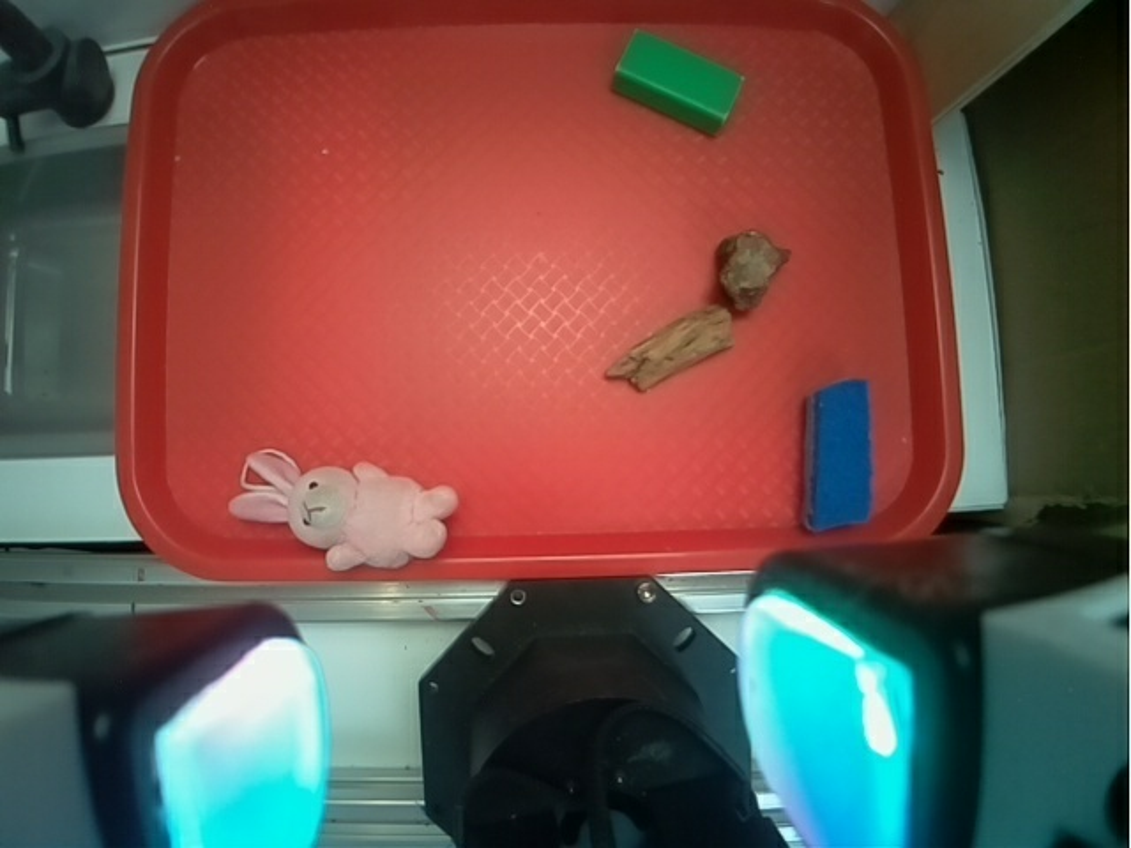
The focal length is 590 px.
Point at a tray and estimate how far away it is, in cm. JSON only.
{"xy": [531, 248], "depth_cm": 29.1}
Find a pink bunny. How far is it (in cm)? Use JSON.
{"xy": [345, 509], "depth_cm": 25.2}
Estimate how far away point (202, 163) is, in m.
0.294
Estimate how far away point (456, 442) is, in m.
0.285
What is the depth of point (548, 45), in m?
0.296
